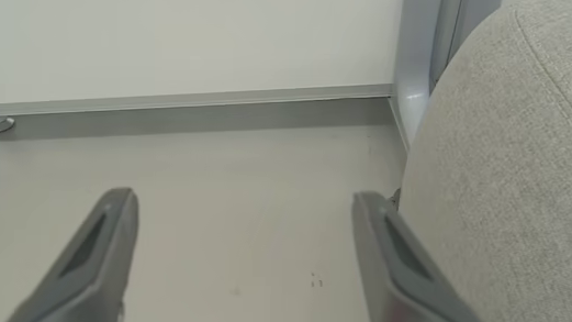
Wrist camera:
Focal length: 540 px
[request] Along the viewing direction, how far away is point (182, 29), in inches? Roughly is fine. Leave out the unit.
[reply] 24
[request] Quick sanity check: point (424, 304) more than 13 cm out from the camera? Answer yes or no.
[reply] No
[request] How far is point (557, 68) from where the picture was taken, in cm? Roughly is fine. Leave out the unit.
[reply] 27
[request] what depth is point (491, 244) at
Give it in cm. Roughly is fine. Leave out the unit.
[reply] 25
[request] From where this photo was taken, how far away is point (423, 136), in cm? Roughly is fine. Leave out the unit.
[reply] 38
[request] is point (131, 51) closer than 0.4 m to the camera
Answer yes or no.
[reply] No
